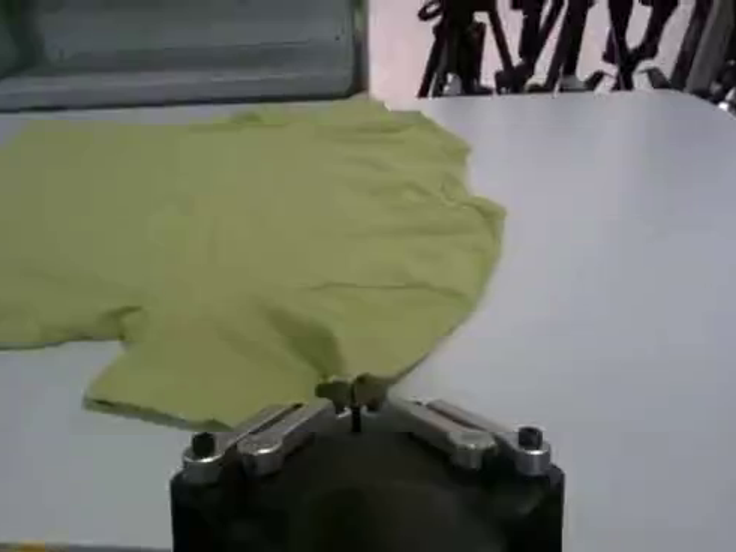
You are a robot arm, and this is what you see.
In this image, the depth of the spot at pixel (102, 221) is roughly 38.8 cm.
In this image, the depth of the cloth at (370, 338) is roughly 26.5 cm.
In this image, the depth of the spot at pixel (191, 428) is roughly 22.1 cm.
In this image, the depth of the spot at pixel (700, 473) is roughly 20.0 cm.
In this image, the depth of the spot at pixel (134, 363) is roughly 25.2 cm.
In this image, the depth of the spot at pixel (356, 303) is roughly 29.1 cm.
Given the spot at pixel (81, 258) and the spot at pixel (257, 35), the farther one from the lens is the spot at pixel (257, 35).
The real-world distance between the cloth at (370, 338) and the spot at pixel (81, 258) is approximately 22.4 cm.
